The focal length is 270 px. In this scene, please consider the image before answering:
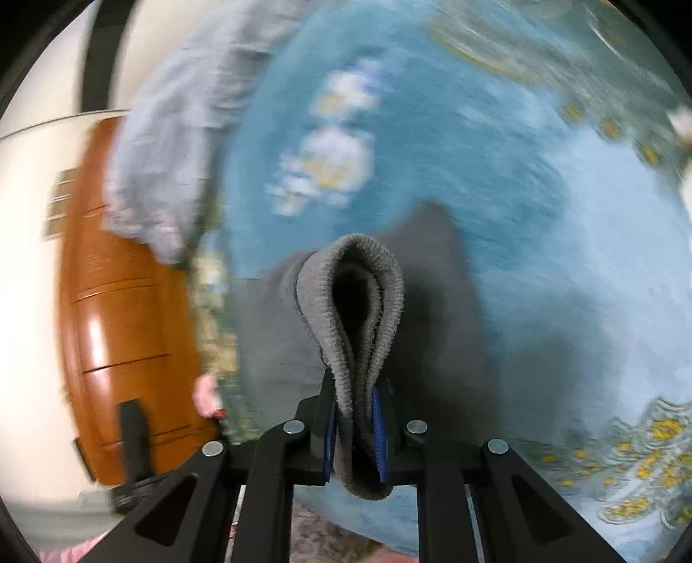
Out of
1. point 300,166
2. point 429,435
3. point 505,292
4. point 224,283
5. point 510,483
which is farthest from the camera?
point 224,283

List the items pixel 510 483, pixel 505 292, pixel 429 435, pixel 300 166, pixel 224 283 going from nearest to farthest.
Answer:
1. pixel 510 483
2. pixel 429 435
3. pixel 505 292
4. pixel 300 166
5. pixel 224 283

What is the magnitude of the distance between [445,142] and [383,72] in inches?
3.77

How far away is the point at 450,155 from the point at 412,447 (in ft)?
0.560

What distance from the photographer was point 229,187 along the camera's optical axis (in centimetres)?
39.0

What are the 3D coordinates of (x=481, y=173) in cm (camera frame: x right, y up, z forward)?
(8.5, 8.0, 14.0)

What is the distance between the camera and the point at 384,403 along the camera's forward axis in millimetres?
84

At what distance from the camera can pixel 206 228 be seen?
0.484 metres

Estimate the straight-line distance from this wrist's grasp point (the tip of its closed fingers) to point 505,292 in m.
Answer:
0.106

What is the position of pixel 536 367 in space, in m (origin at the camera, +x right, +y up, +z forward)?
(0.120, -0.043, 0.134)

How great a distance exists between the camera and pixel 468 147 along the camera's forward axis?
141mm

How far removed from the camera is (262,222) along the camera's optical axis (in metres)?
0.327

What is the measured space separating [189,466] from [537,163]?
21.2cm

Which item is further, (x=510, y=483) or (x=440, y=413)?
(x=440, y=413)

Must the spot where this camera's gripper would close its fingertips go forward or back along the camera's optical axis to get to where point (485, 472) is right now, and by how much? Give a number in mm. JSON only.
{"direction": "back", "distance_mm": 75}

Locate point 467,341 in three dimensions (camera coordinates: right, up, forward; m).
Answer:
(0.081, -0.028, 0.165)

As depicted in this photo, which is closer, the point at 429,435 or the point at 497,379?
the point at 429,435

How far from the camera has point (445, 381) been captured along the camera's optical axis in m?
0.174

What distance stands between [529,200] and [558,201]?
0.064 feet

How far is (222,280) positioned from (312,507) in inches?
17.75

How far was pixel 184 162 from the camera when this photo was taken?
1.531 feet

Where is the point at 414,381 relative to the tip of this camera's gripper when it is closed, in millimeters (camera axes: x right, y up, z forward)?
(49, -25, 58)

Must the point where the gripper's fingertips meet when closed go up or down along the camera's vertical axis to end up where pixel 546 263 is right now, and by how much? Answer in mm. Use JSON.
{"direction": "up", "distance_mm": 57}

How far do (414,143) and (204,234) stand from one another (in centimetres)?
48.1

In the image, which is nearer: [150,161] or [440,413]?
[440,413]

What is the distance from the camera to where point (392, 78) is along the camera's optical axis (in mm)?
161

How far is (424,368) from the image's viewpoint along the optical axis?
18.3 cm
